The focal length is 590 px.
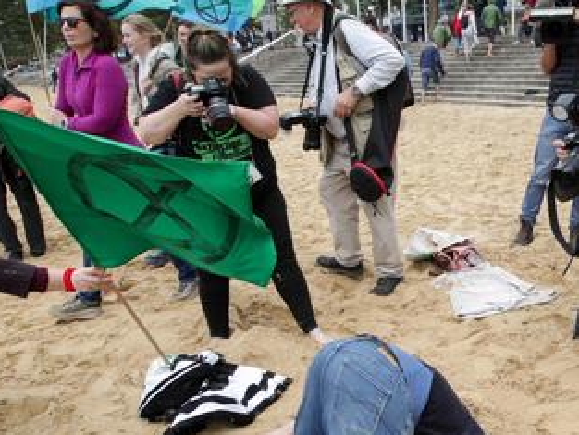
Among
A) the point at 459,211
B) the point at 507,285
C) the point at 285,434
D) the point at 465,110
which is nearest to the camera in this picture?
the point at 285,434

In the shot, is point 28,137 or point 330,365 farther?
point 28,137

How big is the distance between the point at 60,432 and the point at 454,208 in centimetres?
408

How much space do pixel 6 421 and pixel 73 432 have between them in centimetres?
46

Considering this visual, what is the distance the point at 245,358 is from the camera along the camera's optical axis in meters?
3.25

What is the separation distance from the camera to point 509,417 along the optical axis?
2491 mm

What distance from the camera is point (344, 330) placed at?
3.59m

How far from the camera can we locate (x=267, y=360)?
3.23 meters

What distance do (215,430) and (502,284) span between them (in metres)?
2.19

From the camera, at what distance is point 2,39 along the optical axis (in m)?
48.0

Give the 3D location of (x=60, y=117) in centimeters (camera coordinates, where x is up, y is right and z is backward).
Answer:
(63, -148, -438)

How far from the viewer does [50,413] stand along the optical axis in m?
3.12

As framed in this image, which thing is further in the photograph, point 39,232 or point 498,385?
point 39,232

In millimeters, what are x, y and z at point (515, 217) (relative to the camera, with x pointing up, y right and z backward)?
(6, 2081, -5268)

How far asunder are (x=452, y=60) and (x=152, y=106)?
656 inches

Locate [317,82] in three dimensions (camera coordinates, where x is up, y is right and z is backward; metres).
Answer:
(0.82, 0.20, -3.88)

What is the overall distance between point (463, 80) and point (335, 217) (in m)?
12.9

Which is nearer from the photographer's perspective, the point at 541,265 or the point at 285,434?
the point at 285,434

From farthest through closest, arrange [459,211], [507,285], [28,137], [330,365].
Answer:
[459,211]
[507,285]
[28,137]
[330,365]

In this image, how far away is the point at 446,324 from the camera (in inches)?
137

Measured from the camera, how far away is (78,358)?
3.72m

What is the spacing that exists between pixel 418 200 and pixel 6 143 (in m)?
4.19

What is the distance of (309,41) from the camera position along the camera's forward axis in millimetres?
3939
